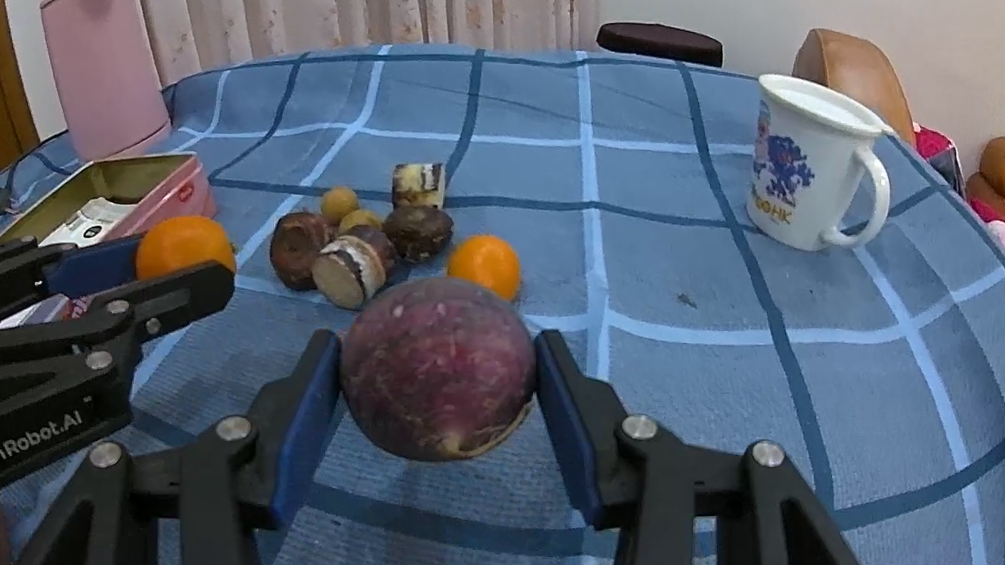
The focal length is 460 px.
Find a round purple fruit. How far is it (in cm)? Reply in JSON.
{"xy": [439, 377], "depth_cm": 9.3}
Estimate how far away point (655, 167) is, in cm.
32.1
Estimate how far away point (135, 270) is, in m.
0.152
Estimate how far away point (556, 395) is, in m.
0.093
